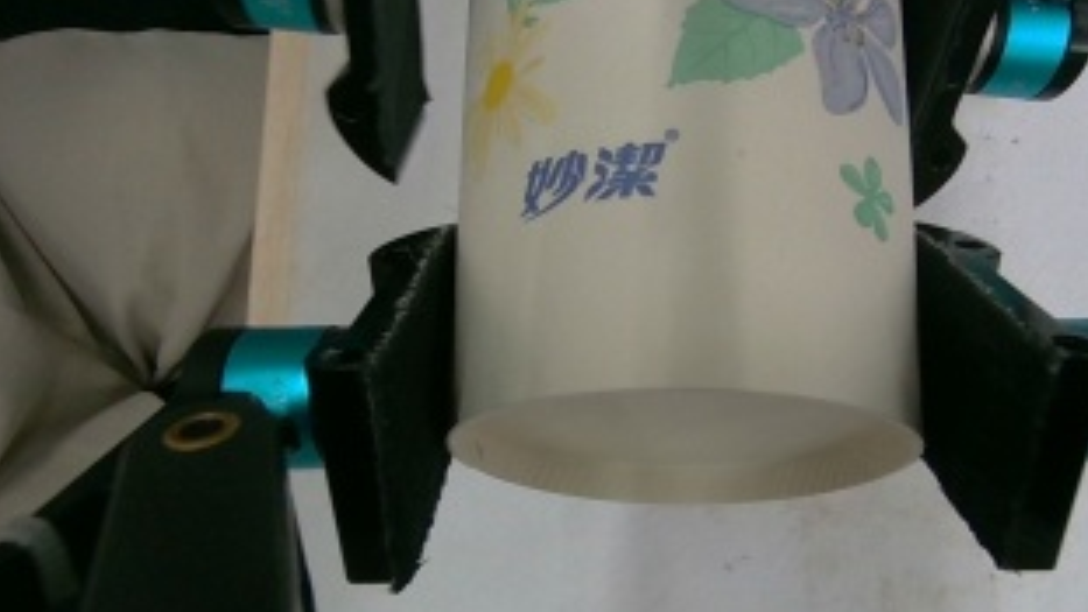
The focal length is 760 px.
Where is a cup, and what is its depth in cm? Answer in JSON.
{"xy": [690, 372], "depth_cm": 6.9}
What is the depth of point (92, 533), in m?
0.070
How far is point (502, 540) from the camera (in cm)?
20.2
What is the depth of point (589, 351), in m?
0.071
